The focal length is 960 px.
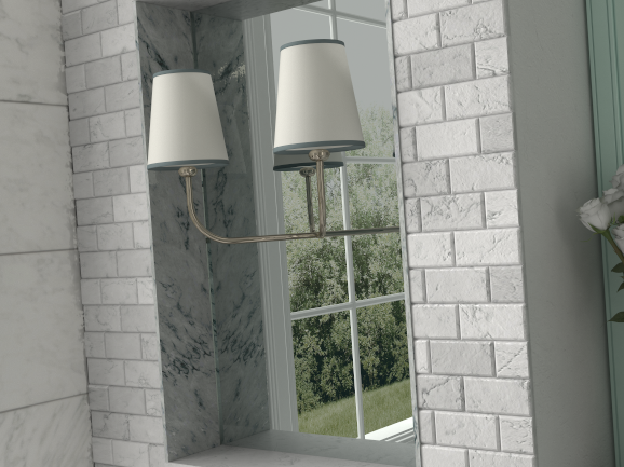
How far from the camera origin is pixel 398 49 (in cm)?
181

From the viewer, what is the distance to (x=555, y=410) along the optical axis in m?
1.76

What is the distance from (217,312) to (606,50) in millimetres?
1096

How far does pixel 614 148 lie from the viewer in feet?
6.33

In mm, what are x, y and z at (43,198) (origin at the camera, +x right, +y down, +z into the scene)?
(-659, -85, 2340)

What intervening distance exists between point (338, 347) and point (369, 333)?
9cm

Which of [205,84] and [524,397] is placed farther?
[205,84]

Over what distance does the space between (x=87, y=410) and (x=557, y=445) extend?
1213 millimetres

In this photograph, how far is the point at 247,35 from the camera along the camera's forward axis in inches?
89.5

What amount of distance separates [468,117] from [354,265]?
52 cm

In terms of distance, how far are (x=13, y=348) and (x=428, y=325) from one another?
1033 mm

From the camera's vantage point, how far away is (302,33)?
7.13ft

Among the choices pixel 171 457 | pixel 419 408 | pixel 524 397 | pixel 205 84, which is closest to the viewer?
pixel 524 397

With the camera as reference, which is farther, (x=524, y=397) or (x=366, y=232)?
(x=366, y=232)

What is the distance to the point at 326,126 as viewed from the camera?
5.92ft

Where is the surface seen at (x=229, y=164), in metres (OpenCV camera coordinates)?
(-0.18, -0.15, 2.12)

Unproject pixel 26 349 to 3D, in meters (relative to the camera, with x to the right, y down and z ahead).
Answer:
(-0.68, 0.28, 2.28)

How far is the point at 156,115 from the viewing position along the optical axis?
206 centimetres

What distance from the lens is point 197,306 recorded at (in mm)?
2345

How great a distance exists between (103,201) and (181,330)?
0.37 meters

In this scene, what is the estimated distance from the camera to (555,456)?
175cm

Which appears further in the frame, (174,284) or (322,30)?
(174,284)

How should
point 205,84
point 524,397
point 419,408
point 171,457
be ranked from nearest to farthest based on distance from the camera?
point 524,397 → point 419,408 → point 205,84 → point 171,457
